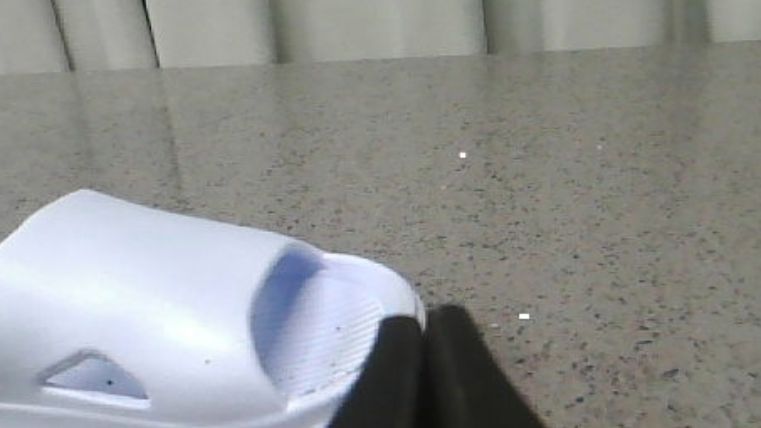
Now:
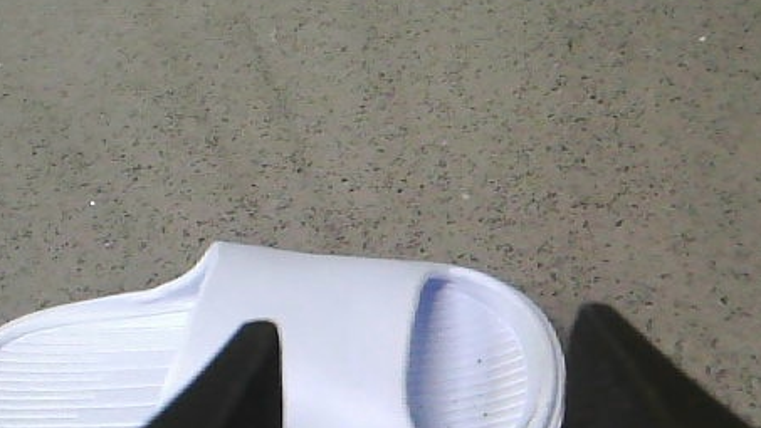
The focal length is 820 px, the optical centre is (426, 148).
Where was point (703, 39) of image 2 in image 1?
[600, 147]
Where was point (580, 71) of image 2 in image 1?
[485, 160]
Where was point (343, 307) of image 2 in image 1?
[203, 246]
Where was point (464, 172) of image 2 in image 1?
[358, 218]
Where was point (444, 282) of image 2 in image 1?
[316, 268]
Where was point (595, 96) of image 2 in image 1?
[496, 176]
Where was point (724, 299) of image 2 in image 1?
[598, 315]
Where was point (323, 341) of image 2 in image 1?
[173, 263]
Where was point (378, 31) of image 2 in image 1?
[299, 125]
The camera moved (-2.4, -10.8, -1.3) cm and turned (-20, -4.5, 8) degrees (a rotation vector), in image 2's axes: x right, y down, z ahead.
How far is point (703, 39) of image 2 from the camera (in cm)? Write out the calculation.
In image 1: (600, 147)
Lens distortion: small
Corrected for the turn = (600, 147) rotated by (20, 4.5, -8) degrees = (661, -186)
Shift in y = -186 - 39 = -225 px
Pixels from centre = -186 - 148 = -334 px
Depth = (focal length * move down - pixels from centre * move ahead) / shift = (820 * (-10.8) - (-334) * (-1.3)) / (-225) = (-8856 - 434.2) / (-225) = -9290.2 / (-225) = 41.3 cm
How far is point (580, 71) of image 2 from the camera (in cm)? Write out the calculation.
In image 1: (485, 160)
Lens distortion: small
Corrected for the turn = (485, 160) rotated by (20, 4.5, -8) degrees = (536, -151)
Shift in y = -151 - 71 = -222 px
Pixels from centre = -151 - 148 = -299 px
Depth = (focal length * move down - pixels from centre * move ahead) / shift = (820 * (-10.8) - (-299) * (-1.3)) / (-222) = (-8856 - 388.7) / (-222) = -9244.7 / (-222) = 41.6 cm
